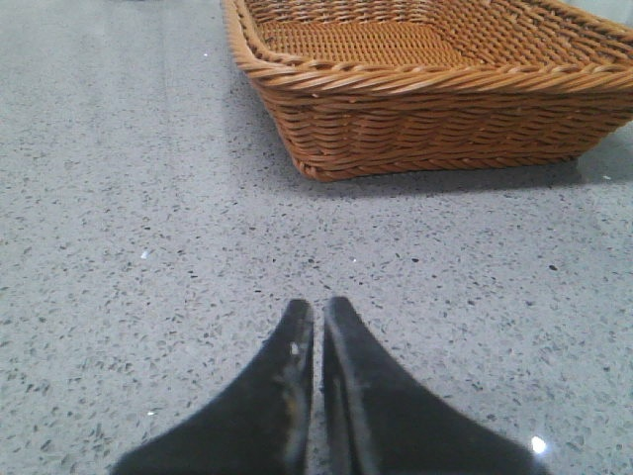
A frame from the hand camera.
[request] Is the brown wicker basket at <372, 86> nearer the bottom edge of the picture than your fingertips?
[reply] No.
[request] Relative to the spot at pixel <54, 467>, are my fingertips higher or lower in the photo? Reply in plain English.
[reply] In the photo, the fingertips appear higher than the spot at pixel <54, 467>.
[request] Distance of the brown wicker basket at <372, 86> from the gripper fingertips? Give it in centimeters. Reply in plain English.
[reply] The distance from the fingertips to the brown wicker basket at <372, 86> is 12.3 cm.
